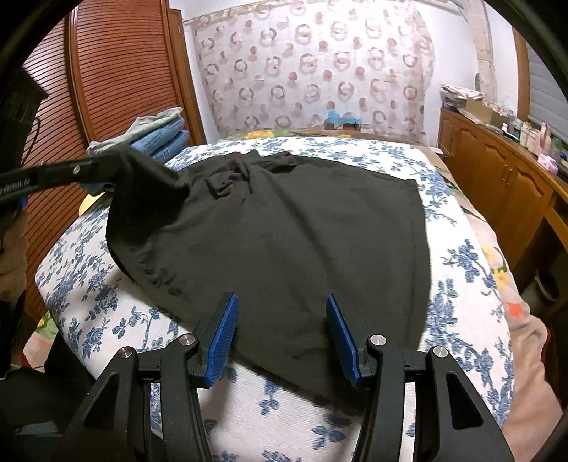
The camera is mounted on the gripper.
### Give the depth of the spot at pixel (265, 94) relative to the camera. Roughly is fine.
1.7 m

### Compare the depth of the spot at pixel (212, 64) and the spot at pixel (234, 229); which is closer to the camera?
the spot at pixel (234, 229)

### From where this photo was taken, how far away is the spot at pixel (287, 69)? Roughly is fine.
1.5 m

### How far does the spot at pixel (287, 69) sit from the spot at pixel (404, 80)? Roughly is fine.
1.0 m

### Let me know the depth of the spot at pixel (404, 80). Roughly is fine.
1.3 m

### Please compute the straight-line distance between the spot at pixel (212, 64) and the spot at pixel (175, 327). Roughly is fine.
2.4 m

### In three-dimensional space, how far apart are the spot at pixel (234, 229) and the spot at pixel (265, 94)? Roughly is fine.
2.1 m

